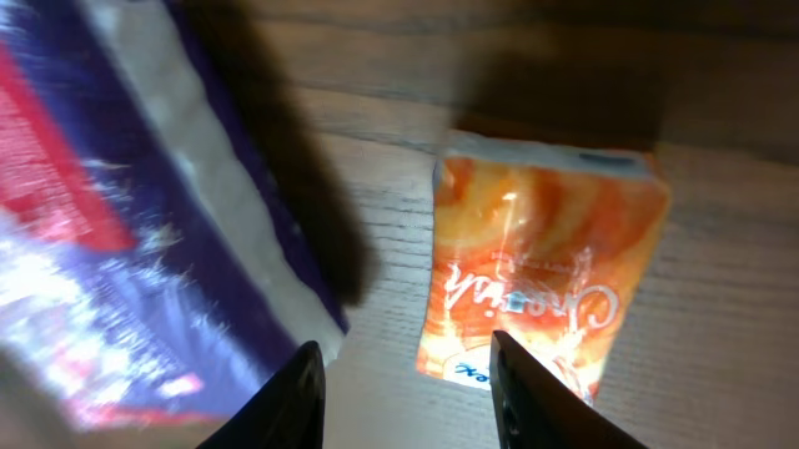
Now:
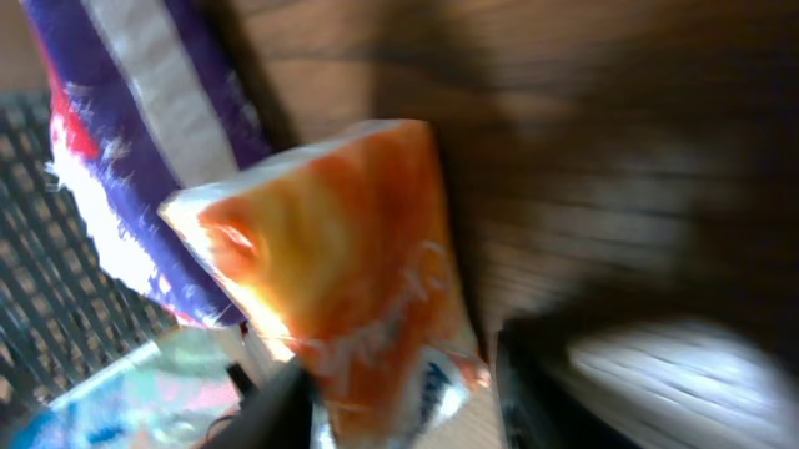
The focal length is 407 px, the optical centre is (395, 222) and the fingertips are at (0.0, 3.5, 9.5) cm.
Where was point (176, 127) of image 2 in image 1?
[227, 204]
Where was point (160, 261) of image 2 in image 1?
[205, 358]
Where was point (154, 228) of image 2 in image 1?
[223, 327]
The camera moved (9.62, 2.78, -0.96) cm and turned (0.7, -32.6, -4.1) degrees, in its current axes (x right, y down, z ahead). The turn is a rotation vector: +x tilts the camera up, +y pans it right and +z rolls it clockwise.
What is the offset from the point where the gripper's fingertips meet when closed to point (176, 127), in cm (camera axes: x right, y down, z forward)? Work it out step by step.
In image 1: (227, 204)
Lens distortion: small
Corrected for the turn = (227, 204) rotated by (-0.7, 32.6, 4.1) degrees = (469, 207)
Disparity in x = 469 - 176 = 293 px
Pixels from centre = 469 - 395 = 74 px
Depth = (focal length * move right - pixels from centre * move ahead) / disparity = (407 * 9.62 - 74 * (-0.96)) / 293 = (3915.34 - (-71.04)) / 293 = 3986.38 / 293 = 13.6 cm
Right of the camera = (x - centre x) * depth / focal length = (176 - 395) * 13.6 / 407 = -7.3 cm
Down from the camera = (y - centre y) * depth / focal length = (127 - 222) * 13.6 / 407 = -3.2 cm
From the fingertips = (right, down, depth) - fingertips = (-7.3, -3.2, 13.6) - (0.0, 3.5, 9.5) = (-7.3, -6.7, 4.1) cm
Between the fingers? no
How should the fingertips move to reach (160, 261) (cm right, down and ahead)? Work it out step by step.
In image 1: (205, 358)
Lens distortion: small
Corrected for the turn = (205, 358) rotated by (-0.7, 32.6, 4.1) degrees = (440, 346)
Disparity in x = 440 - 160 = 280 px
Pixels from centre = 440 - 395 = 45 px
Depth = (focal length * move right - pixels from centre * move ahead) / disparity = (407 * 9.62 - 45 * (-0.96)) / 280 = (3915.34 - (-43.2)) / 280 = 3958.54 / 280 = 14.1 cm
Right of the camera = (x - centre x) * depth / focal length = (160 - 395) * 14.1 / 407 = -8.1 cm
Down from the camera = (y - centre y) * depth / focal length = (261 - 222) * 14.1 / 407 = 1.4 cm
From the fingertips = (right, down, depth) - fingertips = (-8.1, 1.4, 14.1) - (0.0, 3.5, 9.5) = (-8.1, -2.1, 4.6) cm
Between the fingers? no
